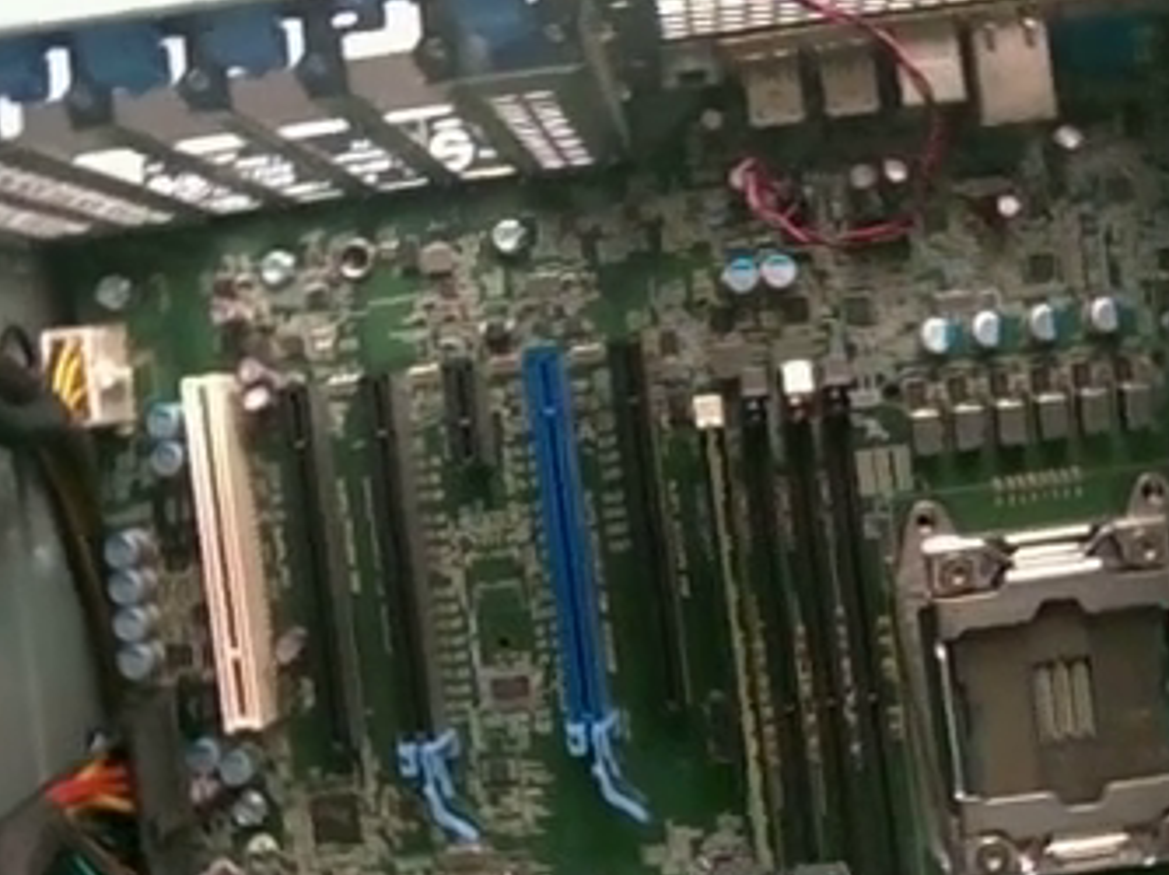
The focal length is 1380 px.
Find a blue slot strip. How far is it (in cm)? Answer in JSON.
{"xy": [589, 719], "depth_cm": 33.2}
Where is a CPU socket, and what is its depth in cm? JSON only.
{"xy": [1065, 666], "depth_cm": 33.9}
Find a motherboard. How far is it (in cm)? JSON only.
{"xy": [607, 540], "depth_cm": 34.4}
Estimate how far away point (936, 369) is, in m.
0.342
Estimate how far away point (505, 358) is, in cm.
34.4
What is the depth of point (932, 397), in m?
0.341
